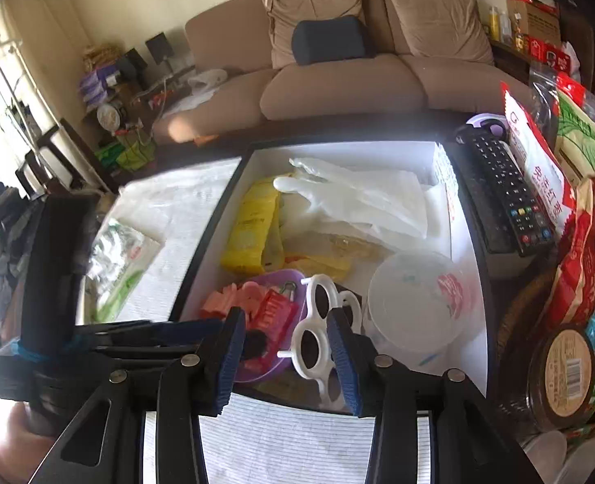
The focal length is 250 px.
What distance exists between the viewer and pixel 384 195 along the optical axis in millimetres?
284

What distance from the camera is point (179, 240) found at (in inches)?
17.52

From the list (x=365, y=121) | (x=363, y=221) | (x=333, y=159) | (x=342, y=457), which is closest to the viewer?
(x=342, y=457)

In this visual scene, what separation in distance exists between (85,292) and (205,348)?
1.727ft

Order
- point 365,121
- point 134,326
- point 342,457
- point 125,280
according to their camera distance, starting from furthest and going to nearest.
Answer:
1. point 365,121
2. point 125,280
3. point 342,457
4. point 134,326

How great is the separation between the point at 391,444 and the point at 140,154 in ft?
5.25

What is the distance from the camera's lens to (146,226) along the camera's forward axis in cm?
50.3

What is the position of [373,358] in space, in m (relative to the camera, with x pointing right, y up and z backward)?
(0.028, -0.041, -0.080)

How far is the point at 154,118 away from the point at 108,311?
108.1 cm

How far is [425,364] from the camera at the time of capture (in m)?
0.22

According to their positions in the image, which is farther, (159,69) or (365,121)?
(159,69)

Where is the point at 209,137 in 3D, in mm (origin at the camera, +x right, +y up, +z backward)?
(-399, 483, -1033)

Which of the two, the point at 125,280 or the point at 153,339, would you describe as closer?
the point at 153,339

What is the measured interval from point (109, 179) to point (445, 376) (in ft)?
5.65

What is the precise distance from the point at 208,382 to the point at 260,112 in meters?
1.01

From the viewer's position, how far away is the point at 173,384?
0.06m

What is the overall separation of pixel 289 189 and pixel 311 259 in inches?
3.64

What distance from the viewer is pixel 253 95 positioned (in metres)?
0.92

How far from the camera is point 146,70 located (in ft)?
4.24

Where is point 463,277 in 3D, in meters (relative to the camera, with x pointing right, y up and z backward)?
(0.147, -0.031, -0.185)

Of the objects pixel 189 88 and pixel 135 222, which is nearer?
pixel 135 222

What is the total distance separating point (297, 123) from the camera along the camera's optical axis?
903 mm

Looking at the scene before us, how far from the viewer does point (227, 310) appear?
0.24m
